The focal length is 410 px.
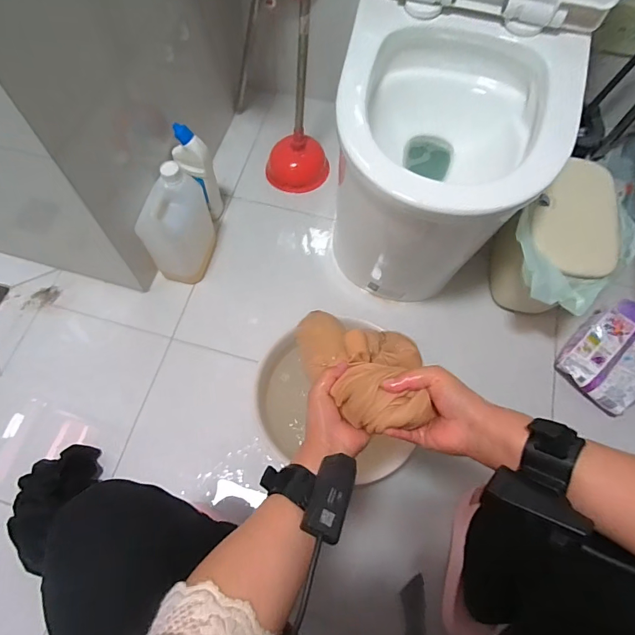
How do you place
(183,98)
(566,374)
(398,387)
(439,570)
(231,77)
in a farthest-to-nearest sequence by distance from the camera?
1. (231,77)
2. (183,98)
3. (566,374)
4. (439,570)
5. (398,387)

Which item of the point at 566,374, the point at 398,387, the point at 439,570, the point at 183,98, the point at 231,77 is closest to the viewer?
the point at 398,387

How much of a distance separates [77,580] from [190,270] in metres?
0.60

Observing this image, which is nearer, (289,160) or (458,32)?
(458,32)

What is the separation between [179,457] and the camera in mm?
759

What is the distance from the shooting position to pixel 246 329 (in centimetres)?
88.2

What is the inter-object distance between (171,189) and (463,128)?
557 millimetres

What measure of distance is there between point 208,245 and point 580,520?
813mm

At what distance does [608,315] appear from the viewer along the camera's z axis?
87.1 cm

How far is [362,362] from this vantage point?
447 mm

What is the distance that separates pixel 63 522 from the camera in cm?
59.4

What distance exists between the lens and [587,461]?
0.33m

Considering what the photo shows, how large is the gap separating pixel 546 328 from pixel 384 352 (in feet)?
2.07

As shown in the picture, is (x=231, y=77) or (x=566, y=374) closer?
(x=566, y=374)

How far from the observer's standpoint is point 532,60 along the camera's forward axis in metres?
0.72

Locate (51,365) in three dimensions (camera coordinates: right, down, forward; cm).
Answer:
(-57.7, 10.5, 82.6)

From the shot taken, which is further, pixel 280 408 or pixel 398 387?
pixel 280 408

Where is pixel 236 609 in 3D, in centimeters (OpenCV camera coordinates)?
(-5.9, 21.0, 28.0)

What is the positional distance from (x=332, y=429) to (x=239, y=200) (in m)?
0.77

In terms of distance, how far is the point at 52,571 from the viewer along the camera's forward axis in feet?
1.90

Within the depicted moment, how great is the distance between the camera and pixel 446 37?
0.74 m

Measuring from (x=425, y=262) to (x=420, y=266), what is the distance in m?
0.01

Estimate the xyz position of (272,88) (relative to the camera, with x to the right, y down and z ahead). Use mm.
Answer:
(-133, -640, 1158)
